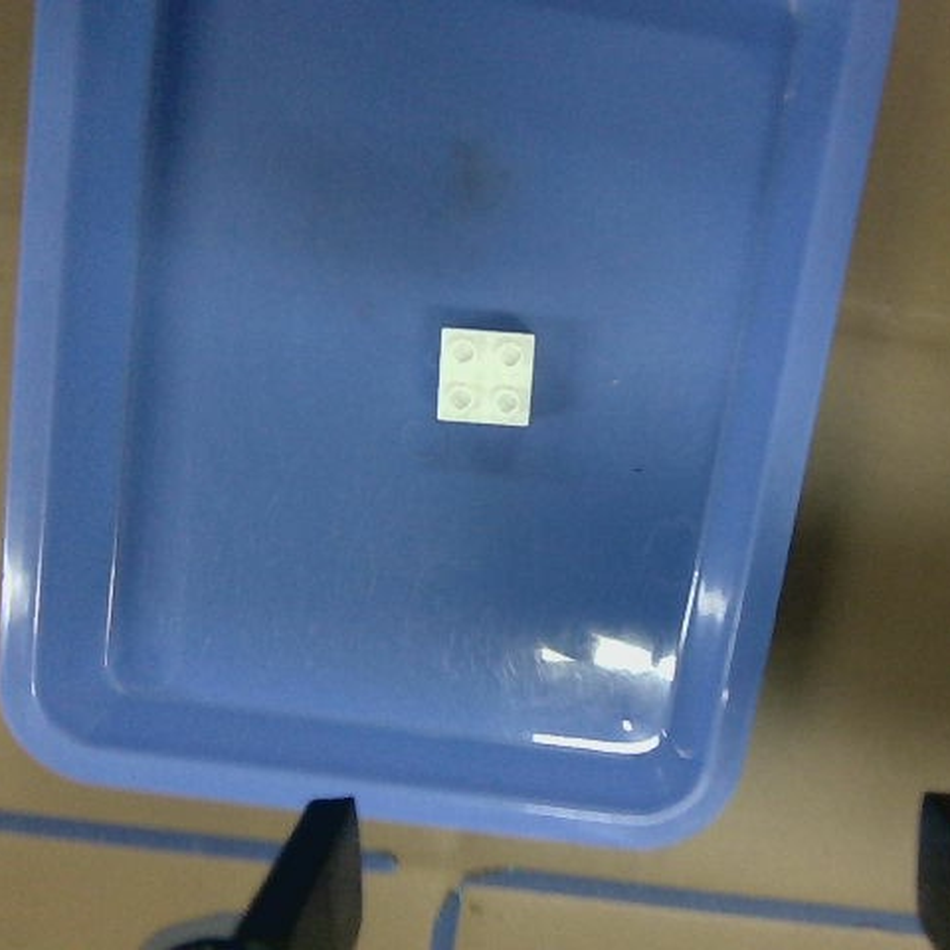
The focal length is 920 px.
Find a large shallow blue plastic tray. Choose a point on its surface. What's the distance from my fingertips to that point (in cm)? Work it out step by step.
Where the fingertips would meet: at (642, 807), depth ~ 16.0 cm
Large shallow blue plastic tray: at (291, 588), depth ~ 35.1 cm
Ahead = object depth - fingertip depth = 35.1 - 16.0 = 19.1 cm
Right of the fingertips ~ -11.9 cm
Down from the fingertips ~ -1.5 cm
Distance = sqrt(ahead**2 + right**2 + down**2) = sqrt(19.1**2 + (-11.9)**2 + (-1.5)**2) = 22.6 cm
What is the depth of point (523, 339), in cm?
31.9
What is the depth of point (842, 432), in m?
0.35
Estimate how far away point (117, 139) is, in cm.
30.7
